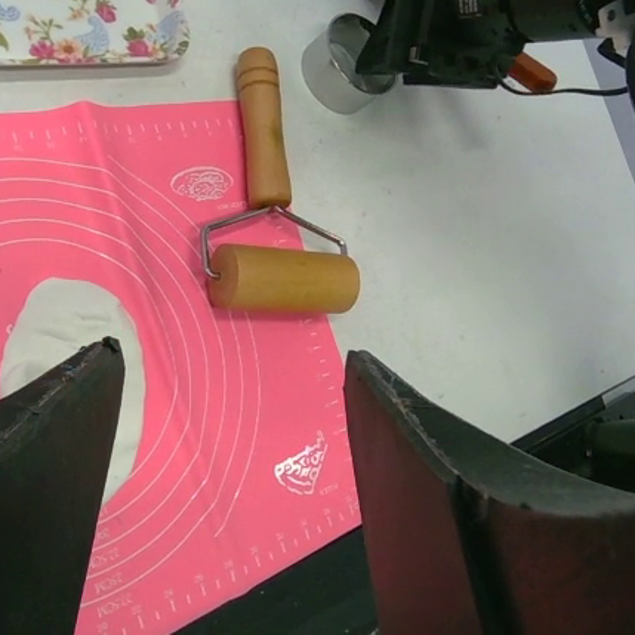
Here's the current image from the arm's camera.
Q: tcp to the wooden roller seen at (267, 279) along the approach axis, how far
Roughly is fine. Reply in plain English.
A: About 166 millimeters along the axis.
Q: how far is the hand from the dough at the finger tips
Roughly is fine. Reply in plain English.
A: Around 226 millimeters to the dough.
Q: how much left or right till im lined up with the wooden roller seen at (267, 279)
Roughly is fine. Reply in plain English.
A: 12 millimeters to the right, approximately.
